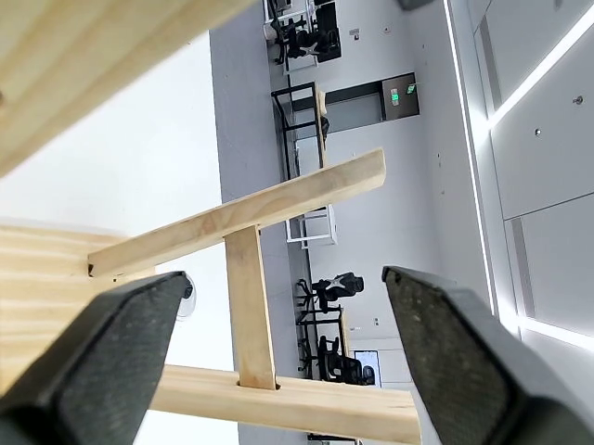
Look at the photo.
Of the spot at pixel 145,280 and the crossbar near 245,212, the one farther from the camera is the crossbar near 245,212.
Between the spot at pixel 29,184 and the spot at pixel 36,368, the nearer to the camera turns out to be the spot at pixel 36,368.
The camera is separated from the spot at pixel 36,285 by 18 cm.
